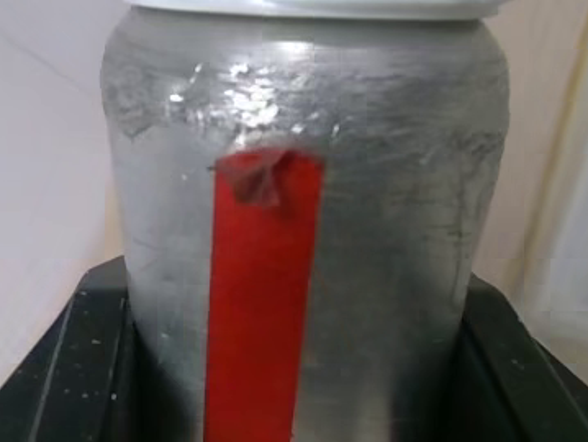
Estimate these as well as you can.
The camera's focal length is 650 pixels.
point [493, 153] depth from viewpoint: 6.7 centimetres
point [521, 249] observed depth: 23.5 centimetres
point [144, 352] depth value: 7.0 centimetres
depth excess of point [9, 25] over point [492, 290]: 41.8 centimetres
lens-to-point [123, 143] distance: 6.5 centimetres
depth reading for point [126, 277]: 7.7 centimetres
